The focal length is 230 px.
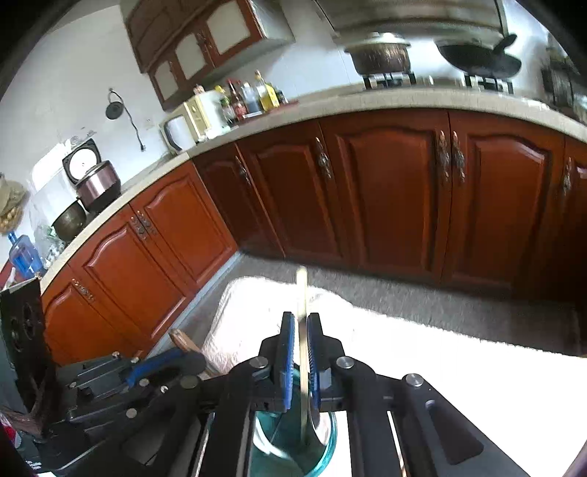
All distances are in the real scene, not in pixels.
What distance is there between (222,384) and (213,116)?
4.748 feet

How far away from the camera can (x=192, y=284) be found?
4.040ft

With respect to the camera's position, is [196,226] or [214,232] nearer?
[196,226]

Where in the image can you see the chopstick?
(303,352)

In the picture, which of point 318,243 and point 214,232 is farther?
point 214,232

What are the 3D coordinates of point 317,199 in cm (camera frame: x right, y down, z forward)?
(7.8, -23.7, 87.5)

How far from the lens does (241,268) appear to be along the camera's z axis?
4.701 feet

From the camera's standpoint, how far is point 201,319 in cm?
121.2

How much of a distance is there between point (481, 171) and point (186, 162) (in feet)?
4.30

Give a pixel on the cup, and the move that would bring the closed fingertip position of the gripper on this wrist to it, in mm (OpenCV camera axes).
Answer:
[328,447], offset (22, 105, -4)

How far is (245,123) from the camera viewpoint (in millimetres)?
784

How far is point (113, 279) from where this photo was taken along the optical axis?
821mm

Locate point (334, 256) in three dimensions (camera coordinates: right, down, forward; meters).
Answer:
(0.174, -0.013, 1.067)

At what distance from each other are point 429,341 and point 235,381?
9.39 inches

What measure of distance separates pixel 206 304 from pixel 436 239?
4.139 ft

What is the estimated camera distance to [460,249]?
0.66 m

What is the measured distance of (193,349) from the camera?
0.467 ft

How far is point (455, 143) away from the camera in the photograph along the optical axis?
44.6 centimetres

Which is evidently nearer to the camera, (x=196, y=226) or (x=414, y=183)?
(x=414, y=183)
